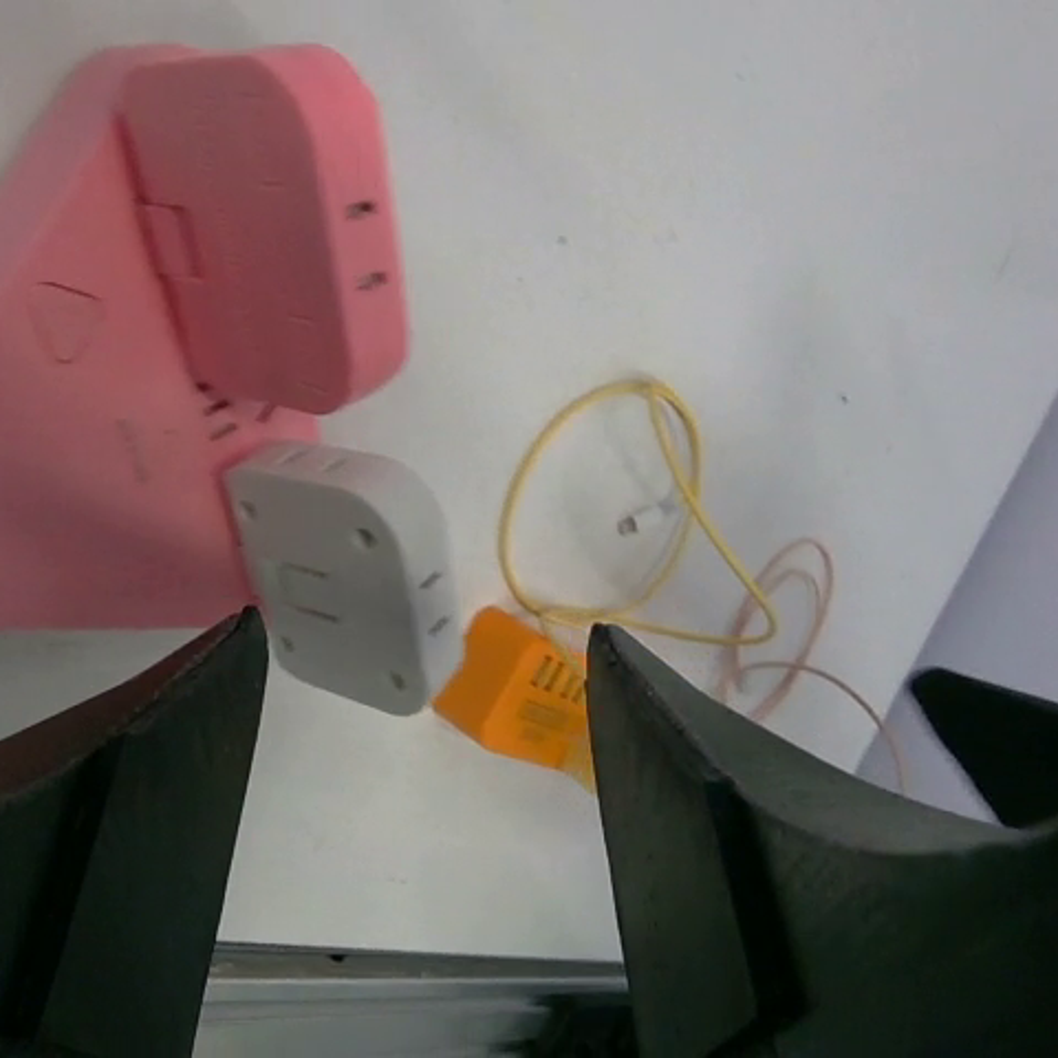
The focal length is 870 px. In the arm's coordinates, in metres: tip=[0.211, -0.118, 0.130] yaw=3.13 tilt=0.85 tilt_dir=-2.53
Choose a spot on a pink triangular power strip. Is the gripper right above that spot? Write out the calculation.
Pink triangular power strip: at (1, 441)
Spot straight below the gripper: (199, 499)
Error right in the image: about -0.041 m
Error up in the image: about 0.025 m
Image right, in the arm's axes = (cos(yaw), sin(yaw)) = (cos(3.13), sin(3.13)) = (-1.000, 0.012)
Image up, in the arm's axes = (-sin(yaw), cos(yaw)) = (-0.012, -1.000)
Move = error right * image right + error up * image up = -0.041 * (-1.000, 0.012) + 0.025 * (-0.012, -1.000) = (0.041, -0.025) m
New position = tip + move = (0.211, -0.118) + (0.041, -0.025) = (0.252, -0.143) m
Distance to move = sqrt(0.041^2 + (-0.025)^2) = 0.048 m
Lined up (within 0.02 m)? 0.048 >= 0.02, so no
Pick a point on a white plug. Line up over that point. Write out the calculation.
White plug: at (336, 574)
Spot straight below the gripper: (199, 499)
Error right in the image: about 0.015 m
Error up in the image: about -0.013 m
Image right, in the arm's axes = (cos(yaw), sin(yaw)) = (cos(3.13), sin(3.13)) = (-1.000, 0.012)
Image up, in the arm's axes = (-sin(yaw), cos(yaw)) = (-0.012, -1.000)
Move = error right * image right + error up * image up = 0.015 * (-1.000, 0.012) + (-0.013) * (-0.012, -1.000) = (-0.015, 0.013) m
New position = tip + move = (0.211, -0.118) + (-0.015, 0.013) = (0.196, -0.105) m
Distance to move = sqrt((-0.015)^2 + 0.013^2) = 0.01985 m
Already lined up (within 0.02 m)? 0.01985 < 0.02, so yes
